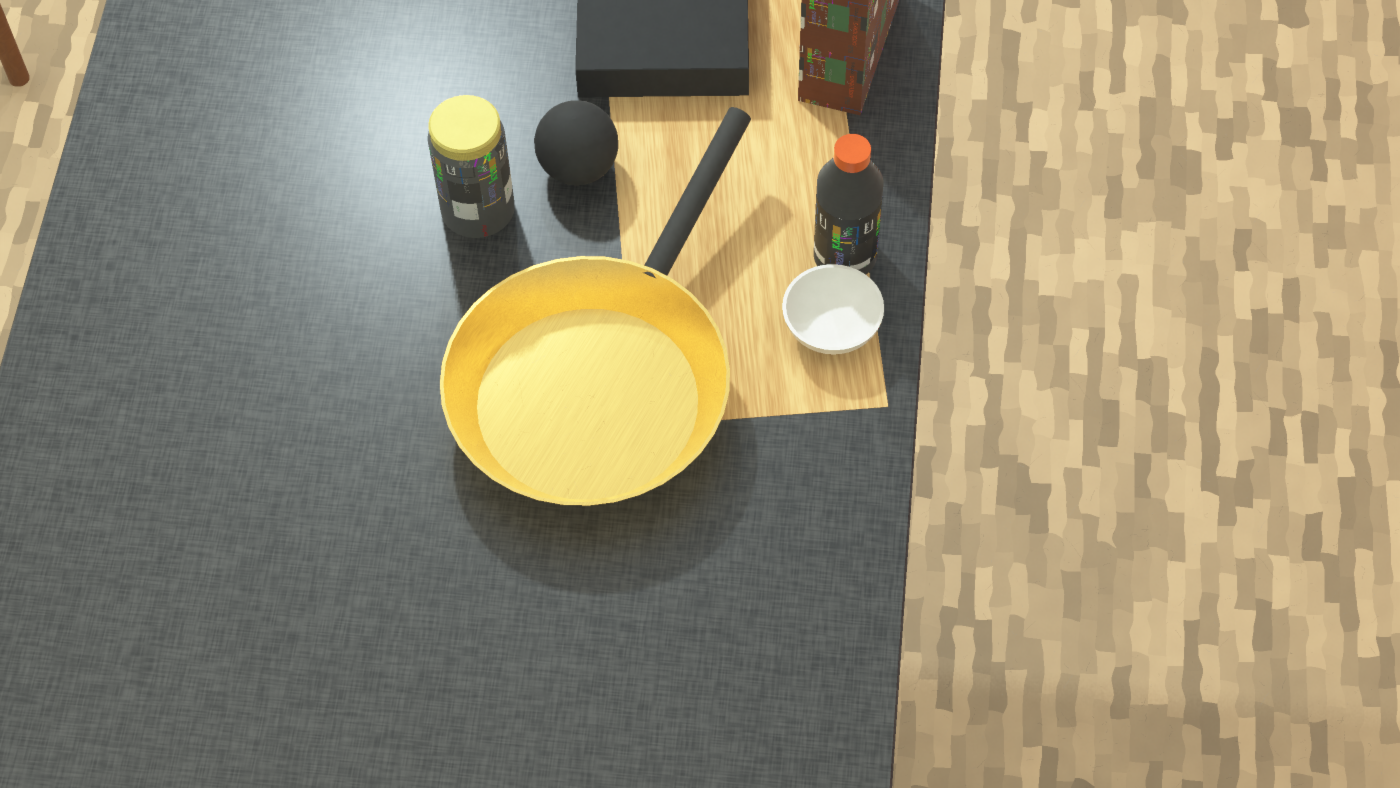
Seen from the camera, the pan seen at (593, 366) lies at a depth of 2.1 meters.
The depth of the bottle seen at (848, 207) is 2.0 meters.
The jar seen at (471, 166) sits 2.0 meters from the camera.
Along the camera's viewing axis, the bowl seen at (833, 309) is 2.1 meters out.
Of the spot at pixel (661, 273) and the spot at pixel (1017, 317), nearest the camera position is the spot at pixel (661, 273).
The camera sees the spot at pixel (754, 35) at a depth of 2.3 meters.
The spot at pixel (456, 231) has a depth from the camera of 2.1 meters.
